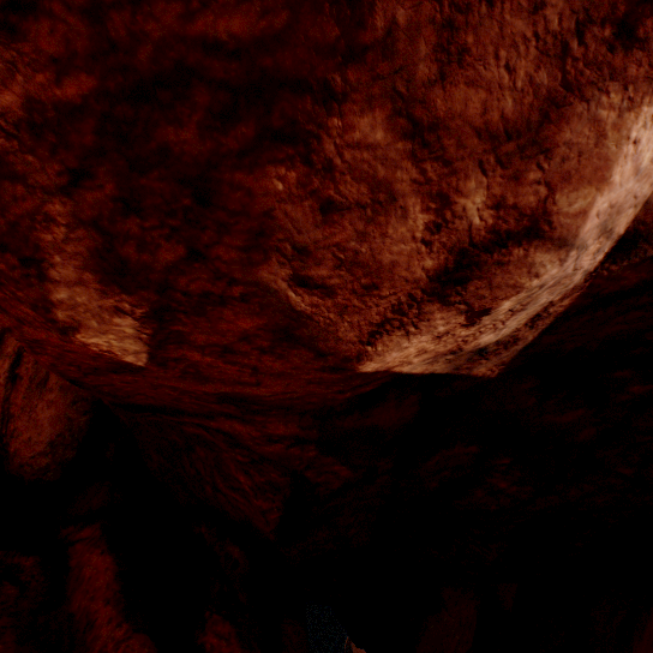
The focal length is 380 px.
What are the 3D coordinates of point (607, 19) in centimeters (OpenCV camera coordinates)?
(122, -133, 158)

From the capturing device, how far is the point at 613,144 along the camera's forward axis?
6.27 ft

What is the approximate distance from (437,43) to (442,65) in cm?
8

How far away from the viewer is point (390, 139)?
1.83 meters

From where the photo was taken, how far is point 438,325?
8.83 feet

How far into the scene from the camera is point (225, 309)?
2.57 meters

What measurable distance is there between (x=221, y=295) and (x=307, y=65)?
1.38m

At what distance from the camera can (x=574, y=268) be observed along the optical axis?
2.55 metres

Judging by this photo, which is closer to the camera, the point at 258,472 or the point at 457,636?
the point at 258,472

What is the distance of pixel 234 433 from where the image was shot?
4275 millimetres

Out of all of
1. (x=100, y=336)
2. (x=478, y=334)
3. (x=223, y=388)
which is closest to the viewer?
(x=100, y=336)

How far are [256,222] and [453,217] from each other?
1.09 m

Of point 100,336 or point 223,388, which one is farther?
point 223,388

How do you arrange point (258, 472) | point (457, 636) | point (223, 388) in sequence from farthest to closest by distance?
point (457, 636) > point (258, 472) > point (223, 388)

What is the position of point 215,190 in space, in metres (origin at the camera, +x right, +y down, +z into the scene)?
(-0.58, -0.72, 2.06)

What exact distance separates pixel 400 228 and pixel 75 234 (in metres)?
1.86

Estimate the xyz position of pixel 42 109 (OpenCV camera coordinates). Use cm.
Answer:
(-136, -104, 191)

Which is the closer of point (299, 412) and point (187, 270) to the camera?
point (187, 270)

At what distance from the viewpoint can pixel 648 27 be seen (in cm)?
160

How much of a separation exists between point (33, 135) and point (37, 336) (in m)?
1.51

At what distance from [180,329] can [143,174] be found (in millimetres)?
1111

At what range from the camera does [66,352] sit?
3170 mm

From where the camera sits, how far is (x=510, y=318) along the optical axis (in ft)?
9.80
